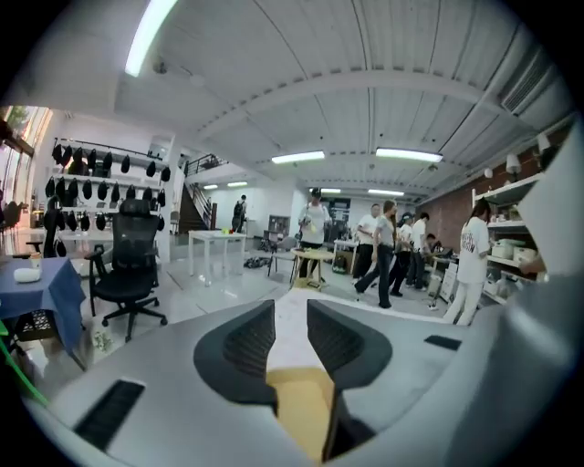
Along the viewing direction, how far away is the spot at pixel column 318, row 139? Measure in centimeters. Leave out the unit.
269.2
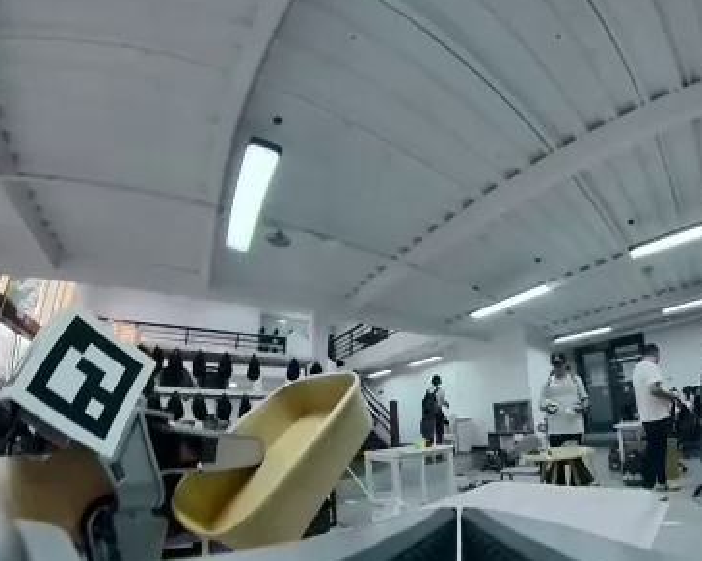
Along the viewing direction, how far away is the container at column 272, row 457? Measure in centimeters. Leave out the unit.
24.7
